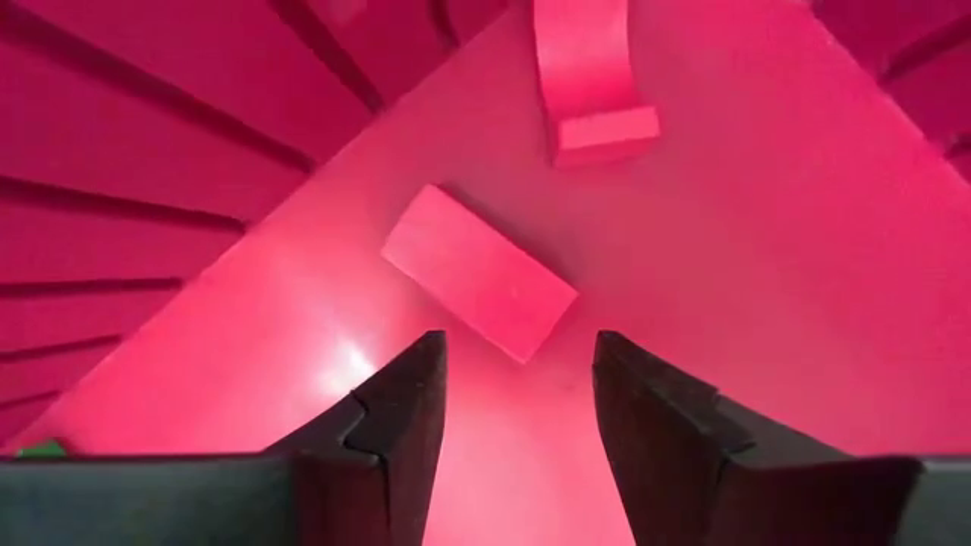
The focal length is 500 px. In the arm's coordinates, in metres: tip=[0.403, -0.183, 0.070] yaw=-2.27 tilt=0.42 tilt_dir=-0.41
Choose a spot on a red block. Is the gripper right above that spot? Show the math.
Red block: at (478, 272)
Going straight down, the gripper lands at: (534, 339)
Offset right in the picture ~ -0.018 m
Offset up in the picture ~ 0.021 m
Picture right, in the arm's axes = (cos(yaw), sin(yaw)) = (cos(-2.27), sin(-2.27)) = (-0.644, -0.765)
Picture up, in the arm's axes = (-sin(yaw), cos(yaw)) = (0.765, -0.644)
Move = offset right * picture right + offset up * picture up = -0.018 * (-0.644, -0.765) + 0.021 * (0.765, -0.644) = (0.028, 0.000) m
Target = tip + move = (0.403, -0.183) + (0.028, 0.000) = (0.431, -0.183) m
Length of the move = sqrt(0.028**2 + 0.000**2) = 0.028 m
Lined up (within 0.02 m)? 0.028 >= 0.02, so no
